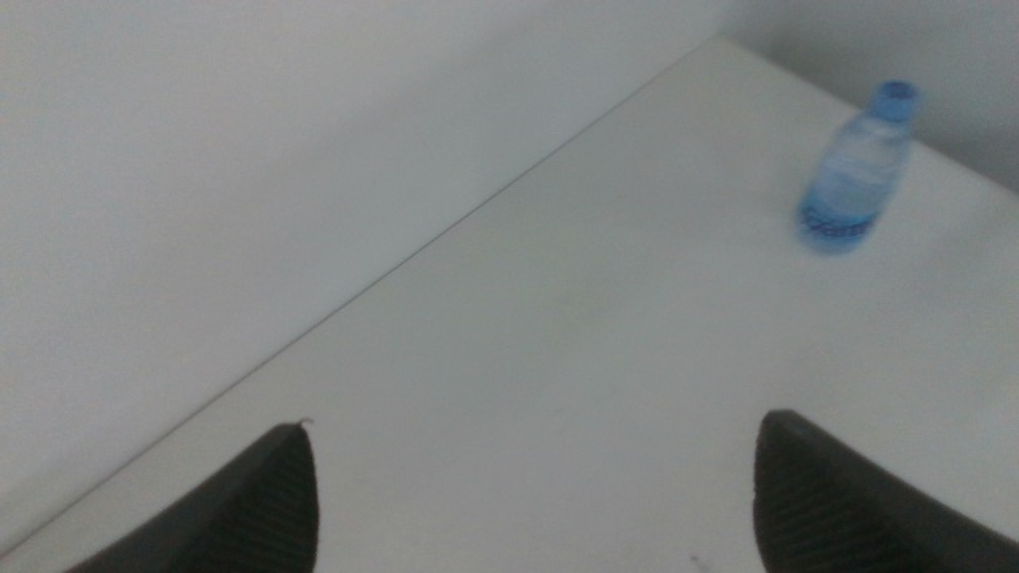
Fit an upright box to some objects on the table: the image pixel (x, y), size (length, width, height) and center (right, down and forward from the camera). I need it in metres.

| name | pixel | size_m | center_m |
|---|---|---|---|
| blue plastic bottle | [854, 182] | [0.057, 0.038, 0.165] | [0.276, -0.084, 0.586] |

